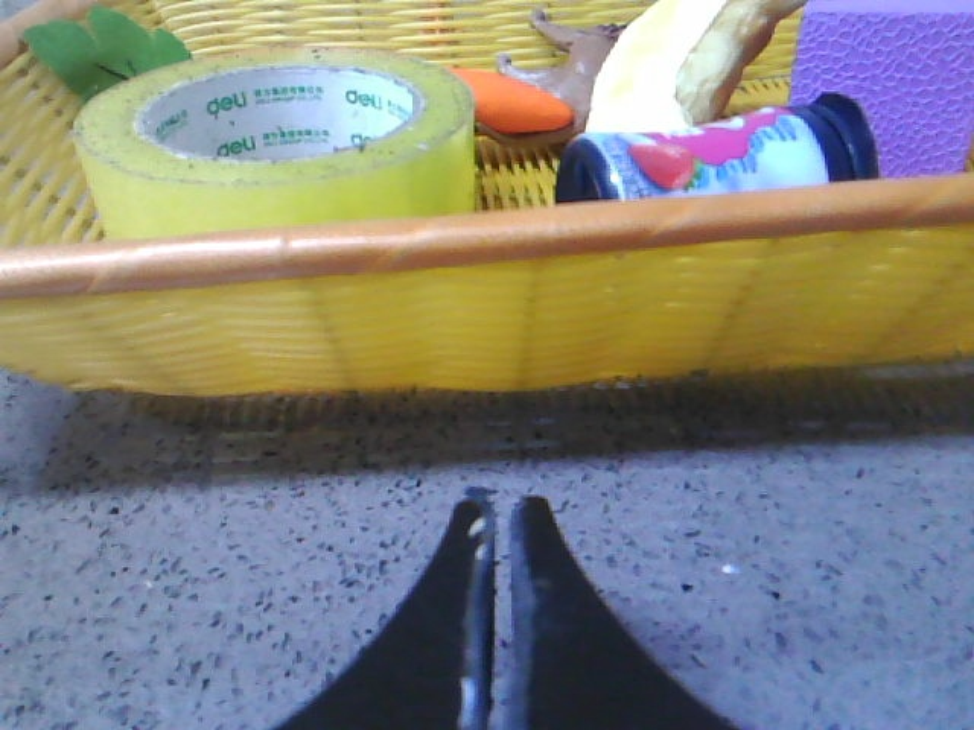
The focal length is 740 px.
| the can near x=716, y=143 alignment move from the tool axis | 6.1 centimeters right; 5.2 centimeters up |
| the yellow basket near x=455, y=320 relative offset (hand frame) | 0.8 centimeters left; 2.3 centimeters up; 4.7 centimeters forward |
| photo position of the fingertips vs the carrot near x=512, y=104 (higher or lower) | Lower |
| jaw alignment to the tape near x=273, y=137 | 7.5 centimeters left; 4.8 centimeters up |
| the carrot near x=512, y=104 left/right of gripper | Right |
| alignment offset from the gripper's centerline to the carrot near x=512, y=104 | 1.0 centimeters right; 5.8 centimeters up |
